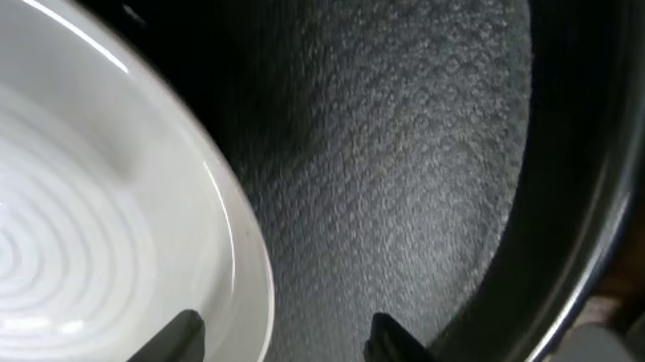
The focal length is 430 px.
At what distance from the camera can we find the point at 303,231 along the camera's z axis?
127 millimetres

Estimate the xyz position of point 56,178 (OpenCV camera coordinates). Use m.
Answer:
(-0.071, -0.001, 0.108)

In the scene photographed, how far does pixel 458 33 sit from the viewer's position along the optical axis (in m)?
0.10

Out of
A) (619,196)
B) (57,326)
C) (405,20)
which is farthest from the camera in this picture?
(57,326)

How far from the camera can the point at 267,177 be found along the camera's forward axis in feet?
0.38

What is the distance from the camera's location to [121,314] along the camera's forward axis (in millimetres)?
138

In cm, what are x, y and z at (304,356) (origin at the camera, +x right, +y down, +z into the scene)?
(-0.7, 6.5, 16.0)

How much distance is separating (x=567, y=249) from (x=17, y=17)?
0.501 feet

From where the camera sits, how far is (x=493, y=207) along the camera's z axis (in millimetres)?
124

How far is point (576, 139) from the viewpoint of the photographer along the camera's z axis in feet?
0.37

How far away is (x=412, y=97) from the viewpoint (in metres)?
0.10

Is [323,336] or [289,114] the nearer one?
[289,114]

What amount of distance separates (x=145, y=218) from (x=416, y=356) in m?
0.08

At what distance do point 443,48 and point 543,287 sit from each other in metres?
0.09

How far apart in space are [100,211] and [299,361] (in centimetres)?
9.3

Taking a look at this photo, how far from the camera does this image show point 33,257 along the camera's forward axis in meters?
0.12

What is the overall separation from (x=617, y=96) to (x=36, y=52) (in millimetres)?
132

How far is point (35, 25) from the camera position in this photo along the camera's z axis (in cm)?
8.4

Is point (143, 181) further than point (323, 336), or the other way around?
point (323, 336)

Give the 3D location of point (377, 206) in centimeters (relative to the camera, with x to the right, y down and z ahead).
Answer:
(1.5, 0.7, 12.3)

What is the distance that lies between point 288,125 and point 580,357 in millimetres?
135

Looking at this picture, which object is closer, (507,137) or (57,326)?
(507,137)

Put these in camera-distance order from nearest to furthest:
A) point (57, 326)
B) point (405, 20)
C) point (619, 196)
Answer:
point (405, 20), point (619, 196), point (57, 326)
